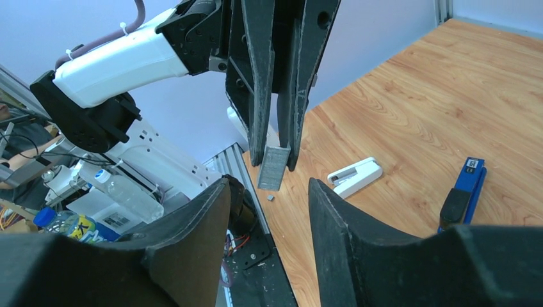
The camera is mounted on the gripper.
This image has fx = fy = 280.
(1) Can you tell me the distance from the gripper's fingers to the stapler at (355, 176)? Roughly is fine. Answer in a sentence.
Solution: Measured from the fingertips, the stapler at (355, 176) is 0.44 m away.
